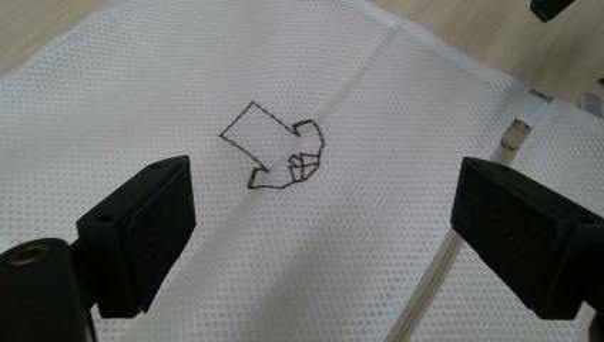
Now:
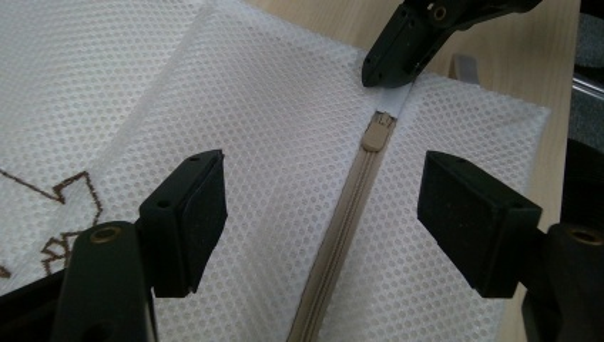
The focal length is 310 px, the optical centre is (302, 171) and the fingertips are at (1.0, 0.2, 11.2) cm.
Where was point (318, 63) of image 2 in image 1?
[470, 79]
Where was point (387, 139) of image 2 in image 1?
[521, 142]
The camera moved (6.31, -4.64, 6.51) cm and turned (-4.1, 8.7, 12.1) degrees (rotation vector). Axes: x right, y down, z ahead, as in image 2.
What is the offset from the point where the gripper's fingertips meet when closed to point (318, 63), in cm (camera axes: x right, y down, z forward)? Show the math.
In image 1: (470, 79)
Lens distortion: small
With the camera's turn undone = (470, 79) rotated by (4.1, -8.7, -12.1) degrees = (393, 33)
Parallax in x = 393 - 318 = 75 px
Pixels from centre = 393 - 302 = 91 px
Depth = (focal length * move right - pixels from centre * move ahead) / parallax = (310 * 6.31 - 91 * 6.51) / 75 = (1956.1 - 592.41) / 75 = 1363.69 / 75 = 18.2 cm
Right of the camera = (x - centre x) * depth / focal length = (318 - 302) * 18.2 / 310 = 0.9 cm
Down from the camera = (y - centre y) * depth / focal length = (63 - 171) * 18.2 / 310 = -6.3 cm
From the fingertips = (right, down, depth) - fingertips = (0.9, -6.3, 18.2) - (1.0, 0.2, 11.2) = (-0.1, -6.5, 7.0) cm
Between the fingers? no
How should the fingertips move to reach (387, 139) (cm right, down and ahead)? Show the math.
In image 1: (521, 142)
Lens distortion: small
With the camera's turn undone = (521, 142) rotated by (4.1, -8.7, -12.1) degrees = (447, 86)
Parallax in x = 447 - 387 = 60 px
Pixels from centre = 447 - 302 = 145 px
Depth = (focal length * move right - pixels from centre * move ahead) / parallax = (310 * 6.31 - 145 * 6.51) / 60 = (1956.1 - 943.95) / 60 = 1012.15 / 60 = 16.9 cm
Right of the camera = (x - centre x) * depth / focal length = (387 - 302) * 16.9 / 310 = 4.6 cm
Down from the camera = (y - centre y) * depth / focal length = (139 - 171) * 16.9 / 310 = -1.7 cm
From the fingertips = (right, down, depth) - fingertips = (4.6, -1.7, 16.9) - (1.0, 0.2, 11.2) = (3.6, -1.9, 5.7) cm
Between the fingers? no
